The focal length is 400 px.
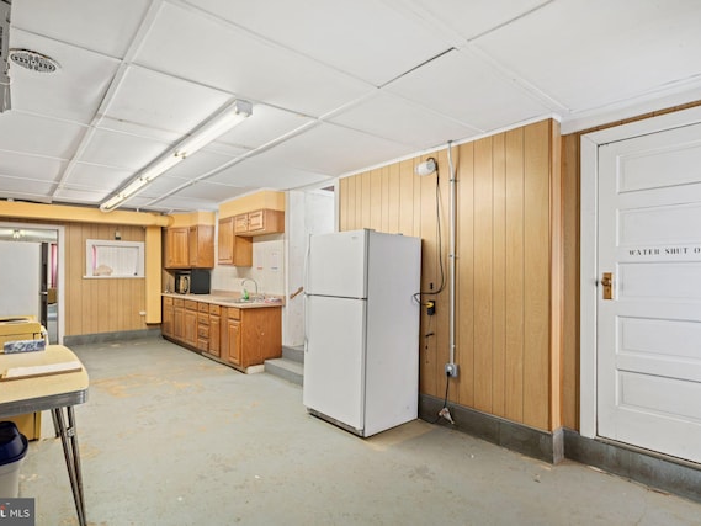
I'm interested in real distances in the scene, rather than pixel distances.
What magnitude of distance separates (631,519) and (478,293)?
1658 millimetres

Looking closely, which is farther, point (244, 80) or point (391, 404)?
point (391, 404)

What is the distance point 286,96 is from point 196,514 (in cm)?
252

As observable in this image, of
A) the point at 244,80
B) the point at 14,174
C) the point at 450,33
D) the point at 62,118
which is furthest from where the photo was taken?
the point at 14,174

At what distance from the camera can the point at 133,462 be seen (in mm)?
2759

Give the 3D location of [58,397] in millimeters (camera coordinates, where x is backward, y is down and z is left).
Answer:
(-1821, 615, 1340)

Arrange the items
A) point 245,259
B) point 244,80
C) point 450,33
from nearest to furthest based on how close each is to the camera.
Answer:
1. point 450,33
2. point 244,80
3. point 245,259

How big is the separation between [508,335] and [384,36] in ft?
7.50

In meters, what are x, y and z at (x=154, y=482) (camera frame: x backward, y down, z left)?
(-2.51, 1.38, 1.23)

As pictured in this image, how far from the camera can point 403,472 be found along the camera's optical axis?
270 centimetres

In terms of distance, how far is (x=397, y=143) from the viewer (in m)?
3.51

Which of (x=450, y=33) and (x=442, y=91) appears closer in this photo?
(x=450, y=33)

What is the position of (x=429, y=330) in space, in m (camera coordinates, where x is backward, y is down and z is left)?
(-3.67, 0.62, -0.71)

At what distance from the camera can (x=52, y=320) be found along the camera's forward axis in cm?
675

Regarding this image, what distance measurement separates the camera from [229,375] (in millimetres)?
5083

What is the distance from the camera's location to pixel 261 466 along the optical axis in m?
2.75

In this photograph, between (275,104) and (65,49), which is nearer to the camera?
(65,49)

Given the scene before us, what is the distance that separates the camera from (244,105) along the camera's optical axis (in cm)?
262

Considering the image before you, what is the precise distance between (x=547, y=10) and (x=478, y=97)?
2.83 feet

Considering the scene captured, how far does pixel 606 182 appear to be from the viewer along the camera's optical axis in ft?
9.24

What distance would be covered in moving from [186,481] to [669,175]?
3.61 meters

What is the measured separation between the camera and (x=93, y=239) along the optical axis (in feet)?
23.4

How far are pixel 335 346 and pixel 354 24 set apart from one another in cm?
244
